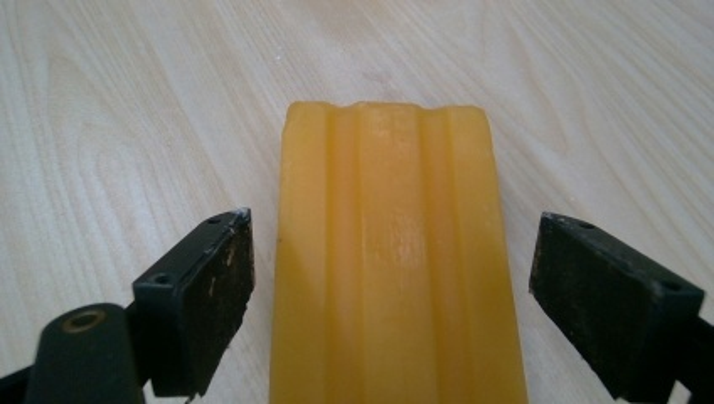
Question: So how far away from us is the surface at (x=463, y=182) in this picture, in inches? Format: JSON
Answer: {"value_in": 4.8}

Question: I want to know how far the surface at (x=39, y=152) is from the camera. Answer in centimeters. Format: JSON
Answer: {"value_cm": 14.5}

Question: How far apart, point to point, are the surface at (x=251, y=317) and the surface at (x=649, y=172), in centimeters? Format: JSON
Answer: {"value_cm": 17.9}

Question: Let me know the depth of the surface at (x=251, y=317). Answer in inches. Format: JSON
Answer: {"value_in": 5.2}

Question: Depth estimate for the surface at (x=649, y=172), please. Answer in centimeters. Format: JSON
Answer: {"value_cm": 16.1}

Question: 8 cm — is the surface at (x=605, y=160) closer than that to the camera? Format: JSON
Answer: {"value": false}

